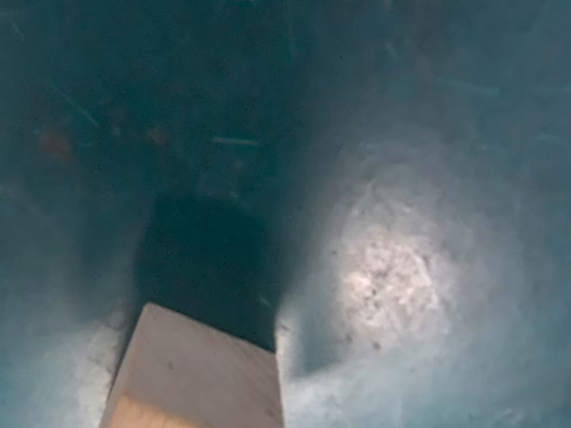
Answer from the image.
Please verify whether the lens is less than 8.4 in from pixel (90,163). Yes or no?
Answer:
Yes.
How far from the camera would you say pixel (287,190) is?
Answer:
The camera is 4.2 in from pixel (287,190).
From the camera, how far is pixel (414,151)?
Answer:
Close to 4.2 in.
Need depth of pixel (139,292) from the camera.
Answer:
I'd estimate 4.3 in.
